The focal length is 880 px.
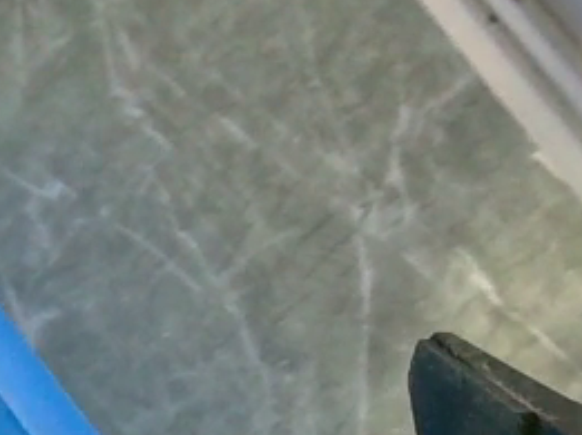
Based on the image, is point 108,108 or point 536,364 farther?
point 108,108

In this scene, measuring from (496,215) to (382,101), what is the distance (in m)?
0.077

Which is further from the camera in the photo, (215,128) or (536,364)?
(215,128)

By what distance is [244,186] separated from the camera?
43.6 centimetres

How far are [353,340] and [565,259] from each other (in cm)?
10.3

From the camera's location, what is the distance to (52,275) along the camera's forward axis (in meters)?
0.437

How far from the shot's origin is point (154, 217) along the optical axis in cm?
43.8

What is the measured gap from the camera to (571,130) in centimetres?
42.8

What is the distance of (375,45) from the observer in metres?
0.443

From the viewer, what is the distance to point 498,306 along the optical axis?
41.5 centimetres

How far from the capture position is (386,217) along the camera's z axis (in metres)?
0.427

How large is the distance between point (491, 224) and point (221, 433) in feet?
0.528

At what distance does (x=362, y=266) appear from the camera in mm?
424

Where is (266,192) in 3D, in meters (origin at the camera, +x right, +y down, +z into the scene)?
(-0.013, -0.012, 0.435)

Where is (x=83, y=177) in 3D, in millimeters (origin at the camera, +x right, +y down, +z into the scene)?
(-107, -21, 445)

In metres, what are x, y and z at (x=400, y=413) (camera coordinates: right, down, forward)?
(0.050, 0.091, 0.410)

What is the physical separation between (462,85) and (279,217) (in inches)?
4.25

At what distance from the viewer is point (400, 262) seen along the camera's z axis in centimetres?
42.3

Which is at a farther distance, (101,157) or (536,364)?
(101,157)

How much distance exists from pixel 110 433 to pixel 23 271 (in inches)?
3.73

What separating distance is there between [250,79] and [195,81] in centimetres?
2.9
